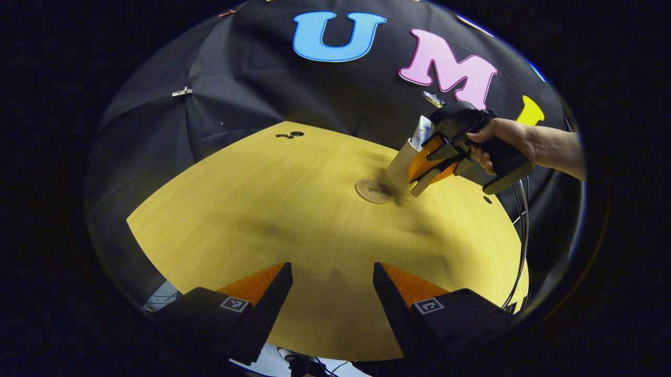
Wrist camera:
depth of pixel (382, 94)
(Unit: inches) A rough figure will do.
19 inches
Who's closer to the camera, pixel (313, 114) or pixel (386, 291)?
Pixel (386, 291)
Depth reading at pixel (288, 204) (inches)? A rough figure will do.
12 inches
Find the distance between pixel (313, 114) and pixel (240, 146). (Unit: inches) A rough figure will do.
13 inches
Is pixel (403, 301) located more distant from the camera compared to pixel (441, 213)?
Nope
distance from camera to pixel (240, 146) (inches)? A rough figure will do.
18 inches
Q: distance between pixel (382, 94) and pixel (403, 301) (inches)? A rough figure will do.
25 inches
